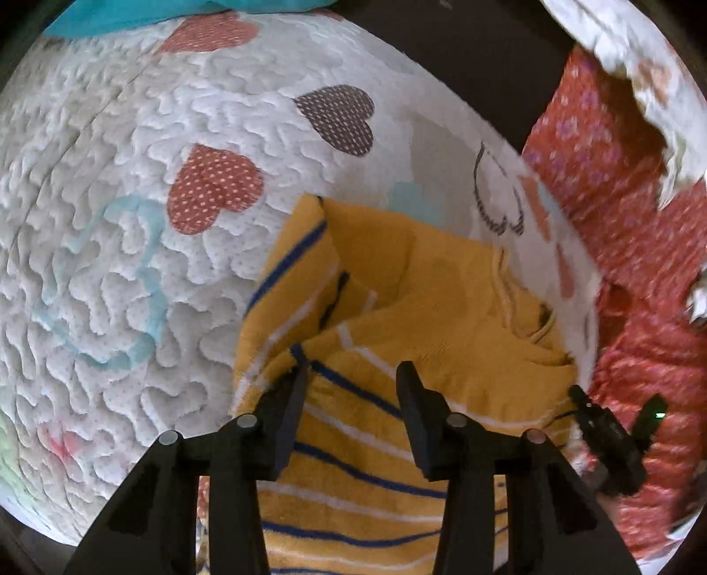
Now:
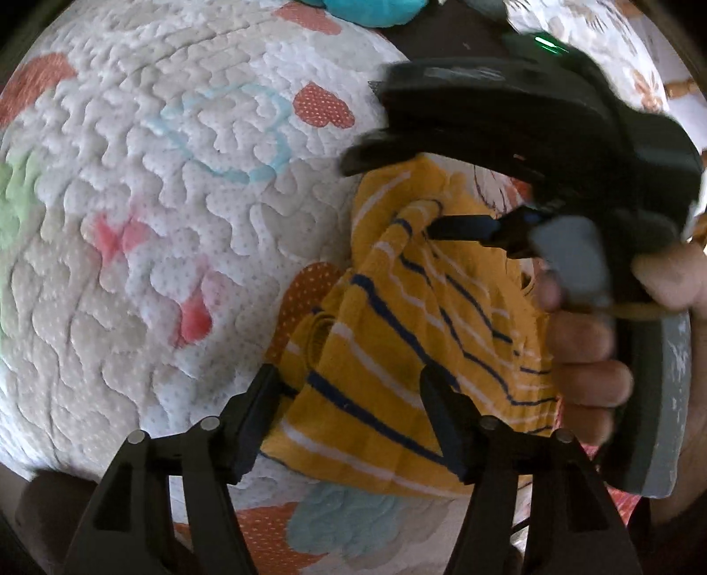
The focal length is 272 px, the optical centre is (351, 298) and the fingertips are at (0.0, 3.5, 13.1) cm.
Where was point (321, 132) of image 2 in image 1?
[208, 237]
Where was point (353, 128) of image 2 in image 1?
[260, 202]
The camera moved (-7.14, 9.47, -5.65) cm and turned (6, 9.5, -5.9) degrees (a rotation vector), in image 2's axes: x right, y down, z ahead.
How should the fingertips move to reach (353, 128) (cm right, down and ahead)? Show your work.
Match in image 1: (260, 202)
Lens distortion: noticeable, but triangulation still works here
Corrected for the turn = (260, 202) rotated by (-6, -9.5, 5.9) degrees = (220, 216)
Shift in x = 220 - 353 = -133 px
Pixels from centre = 220 - 351 = -131 px
Depth = (focal length * move right - pixels from centre * move ahead) / shift = (272 * (-7.14) - (-131) * (-5.65)) / (-133) = (-1942.08 - 740.15) / (-133) = -2682.23 / (-133) = 20.2 cm
Right of the camera: about 0.2 cm
Down from the camera: about -14.5 cm
Offset = (right, down, depth) - fingertips = (0.2, -14.5, 20.2) - (0.0, 3.5, 13.1) = (0.2, -18.0, 7.1) cm
If I closed now, would that point be between the fingertips? no
